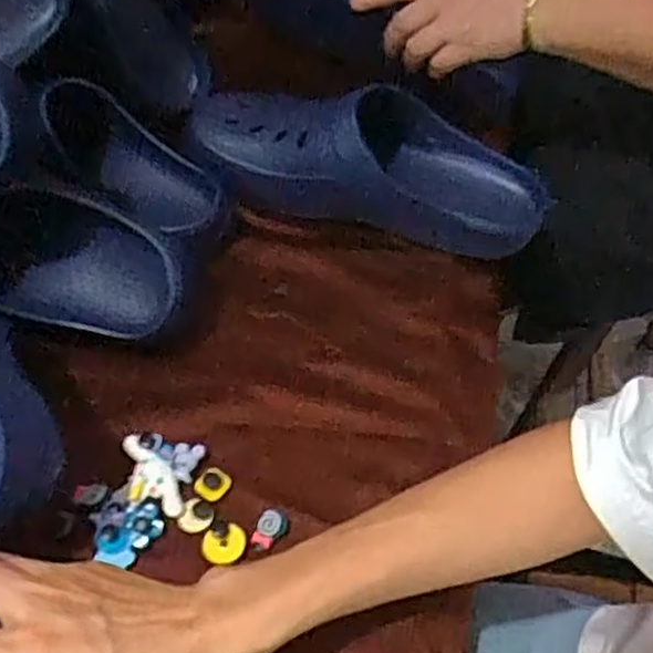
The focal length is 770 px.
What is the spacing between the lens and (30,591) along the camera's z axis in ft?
1.179

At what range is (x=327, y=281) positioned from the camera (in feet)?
1.998

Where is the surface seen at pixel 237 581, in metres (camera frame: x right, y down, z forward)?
(-0.043, 0.124, 0.377)

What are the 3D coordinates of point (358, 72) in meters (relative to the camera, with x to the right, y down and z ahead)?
(0.032, -0.256, 0.780)

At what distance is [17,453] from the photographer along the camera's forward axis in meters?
0.423

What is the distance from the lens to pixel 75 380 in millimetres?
527

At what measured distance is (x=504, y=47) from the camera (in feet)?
2.043

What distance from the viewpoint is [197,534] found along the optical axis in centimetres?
47.2

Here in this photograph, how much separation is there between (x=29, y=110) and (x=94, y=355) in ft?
0.623

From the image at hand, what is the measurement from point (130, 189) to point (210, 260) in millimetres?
89

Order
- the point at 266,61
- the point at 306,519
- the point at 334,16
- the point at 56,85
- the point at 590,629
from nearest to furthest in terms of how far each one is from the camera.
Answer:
the point at 306,519 < the point at 590,629 < the point at 56,85 < the point at 334,16 < the point at 266,61

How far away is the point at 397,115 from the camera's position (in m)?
0.634

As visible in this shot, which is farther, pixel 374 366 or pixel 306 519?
pixel 374 366

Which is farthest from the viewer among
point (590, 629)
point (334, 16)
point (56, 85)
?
point (334, 16)

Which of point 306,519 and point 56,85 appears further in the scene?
point 56,85

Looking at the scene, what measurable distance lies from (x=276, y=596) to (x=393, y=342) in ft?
0.788

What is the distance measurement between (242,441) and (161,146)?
25.7cm

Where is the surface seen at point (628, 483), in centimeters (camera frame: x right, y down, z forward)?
(14.5, 7.5, 36.8)

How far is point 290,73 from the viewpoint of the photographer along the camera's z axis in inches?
32.40

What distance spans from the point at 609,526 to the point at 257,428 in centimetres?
23.7

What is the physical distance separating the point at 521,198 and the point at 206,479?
33.6 cm

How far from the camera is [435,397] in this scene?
0.539 meters

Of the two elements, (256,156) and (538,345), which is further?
(538,345)
